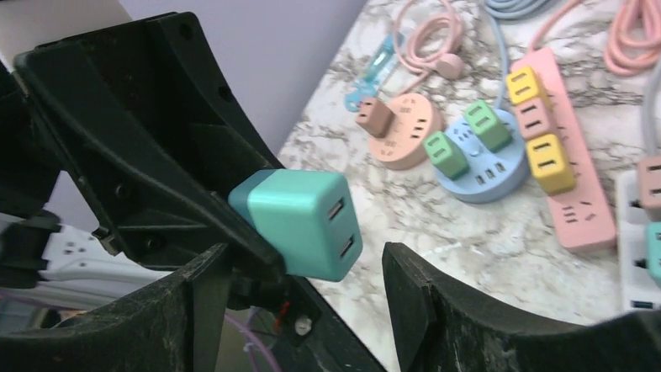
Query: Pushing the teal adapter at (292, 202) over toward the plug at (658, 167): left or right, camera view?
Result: right
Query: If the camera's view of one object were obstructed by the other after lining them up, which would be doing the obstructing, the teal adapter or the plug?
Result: the teal adapter
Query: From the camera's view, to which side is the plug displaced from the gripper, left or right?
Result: right
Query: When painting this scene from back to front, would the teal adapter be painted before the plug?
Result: no
